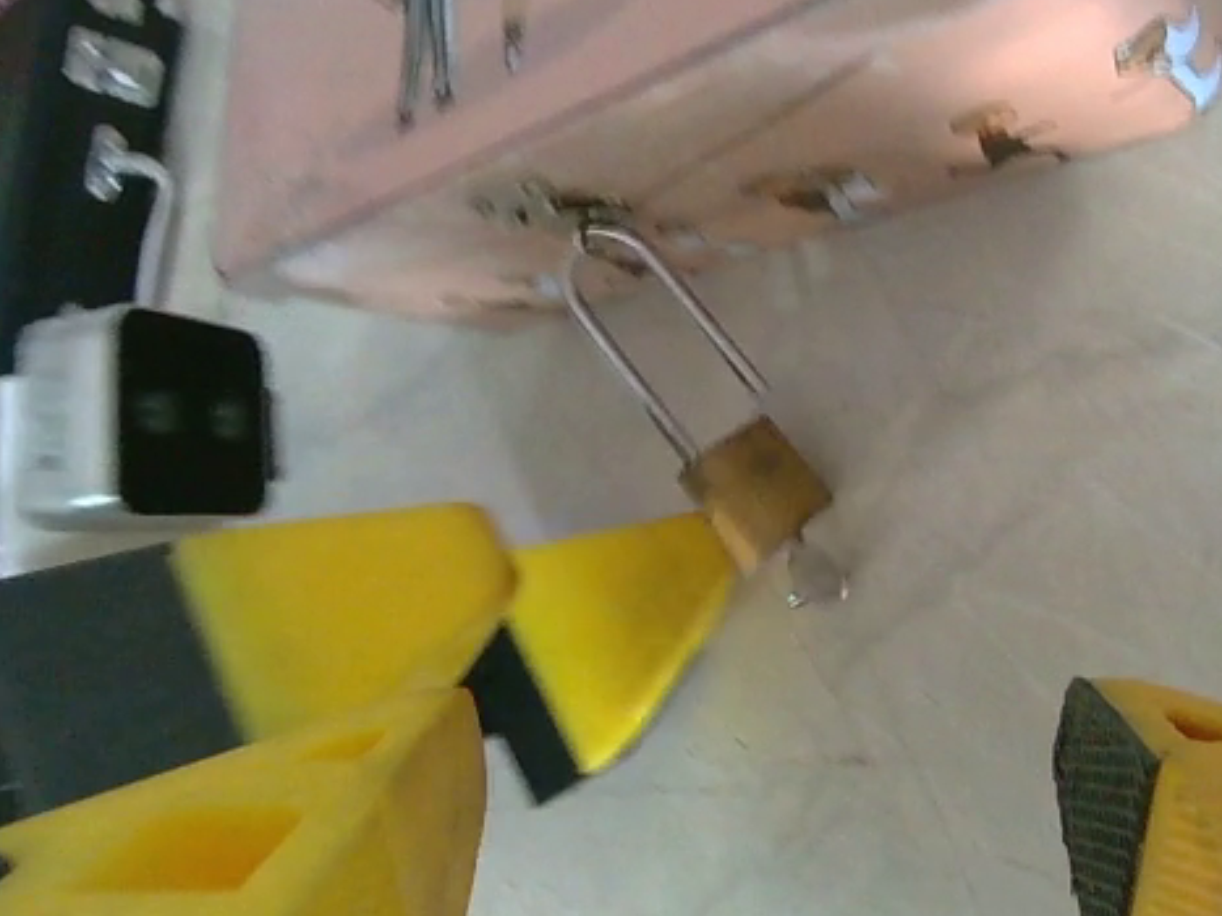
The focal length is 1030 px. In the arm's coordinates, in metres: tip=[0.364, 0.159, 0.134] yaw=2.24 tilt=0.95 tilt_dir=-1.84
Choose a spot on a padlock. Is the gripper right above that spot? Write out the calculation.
Padlock: pixel (752, 482)
Going straight down, the gripper lands at: (1198, 681)
Error right in the image ≈ -0.082 m
Error up in the image ≈ 0.040 m
Image right, in the arm's axes = (cos(yaw), sin(yaw)) = (cos(2.24), sin(2.24)) = (-0.620, 0.784)
Image up, in the arm's axes = (-sin(yaw), cos(yaw)) = (-0.784, -0.620)
Move = error right × image right + error up × image up = -0.082 × (-0.620, 0.784) + 0.040 × (-0.784, -0.620) = (0.019, -0.089) m
Goal = tip + move = (0.364, 0.159) + (0.019, -0.089) = (0.383, 0.070) m
Length of the move = √(0.019² + (-0.089)²) = 0.091 m
Lined up (within 0.02 m)? 0.091 ≥ 0.02, so no
